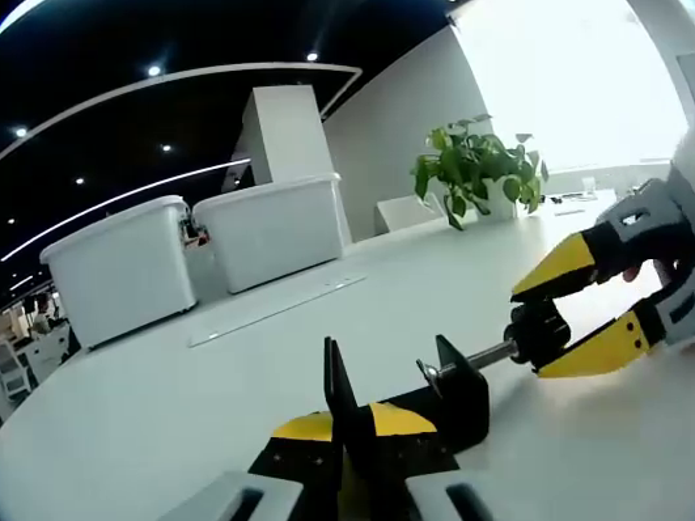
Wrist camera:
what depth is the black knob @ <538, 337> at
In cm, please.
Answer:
The black knob @ <538, 337> appears at a camera distance of 9.6 centimeters.
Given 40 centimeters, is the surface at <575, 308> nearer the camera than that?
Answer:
Yes
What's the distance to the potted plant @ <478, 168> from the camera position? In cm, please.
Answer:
The range from the camera to the potted plant @ <478, 168> is 66.1 centimeters.
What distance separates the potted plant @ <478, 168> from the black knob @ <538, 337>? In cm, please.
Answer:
A straight line from the potted plant @ <478, 168> to the black knob @ <538, 337> would be 68.8 centimeters long.
